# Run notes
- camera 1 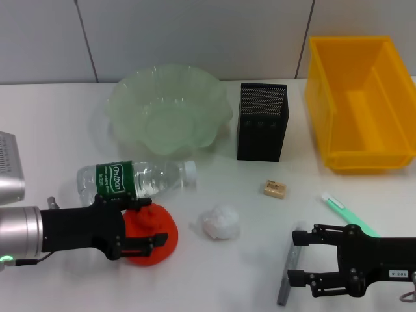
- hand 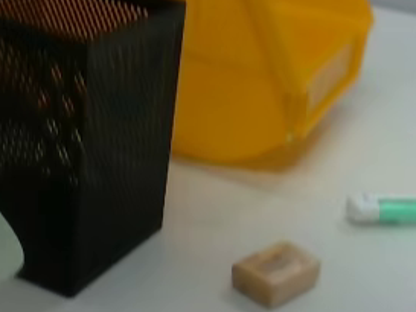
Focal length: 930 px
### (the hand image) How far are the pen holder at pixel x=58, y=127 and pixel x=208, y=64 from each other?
About 13.7 cm.

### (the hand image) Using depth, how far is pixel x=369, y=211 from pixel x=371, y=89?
About 19.9 cm.

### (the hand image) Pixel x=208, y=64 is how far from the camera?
About 45.8 cm.

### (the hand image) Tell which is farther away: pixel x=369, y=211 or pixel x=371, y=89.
Pixel x=371, y=89.

